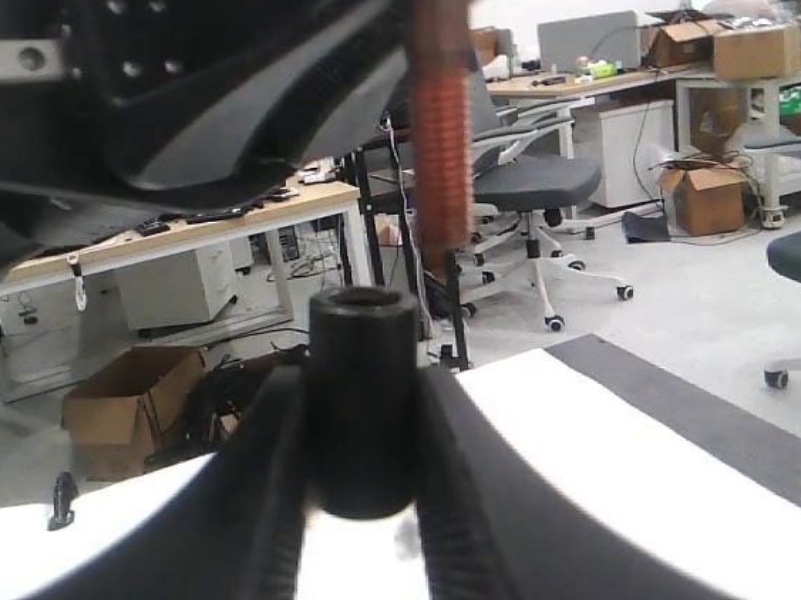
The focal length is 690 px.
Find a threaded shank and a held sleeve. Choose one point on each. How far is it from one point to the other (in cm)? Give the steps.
Threaded shank: at (441, 159), depth ≈ 10.0 cm
Held sleeve: at (363, 346), depth ≈ 10.5 cm
Offset in the image plane ≈ 3.0 cm
Depth offset = 10.5 - 10.0 = 0.5 cm
Distance = √(offset in the image plane² + depth offset²) = √(3.0² + 0.5²) = 3.0 cm
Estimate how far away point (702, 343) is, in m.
2.218
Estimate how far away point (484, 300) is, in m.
2.853
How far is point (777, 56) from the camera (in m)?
2.865
